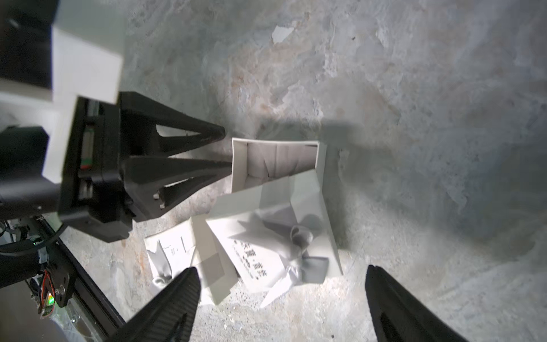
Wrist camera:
gap fingertips the box near column 189, row 242 (centimetres): 11.1
